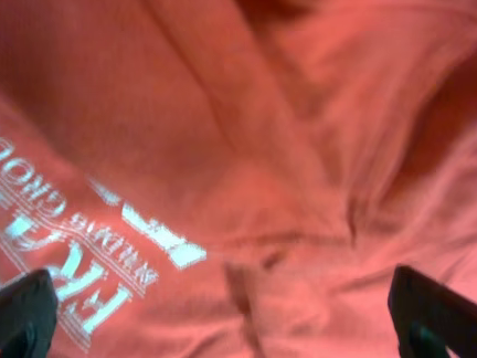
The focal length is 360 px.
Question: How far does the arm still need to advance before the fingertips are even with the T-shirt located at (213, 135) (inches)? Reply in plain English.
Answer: The T-shirt located at (213, 135) lies ahead of the gripper tips, along the gripper axis, by 2.2 inches.

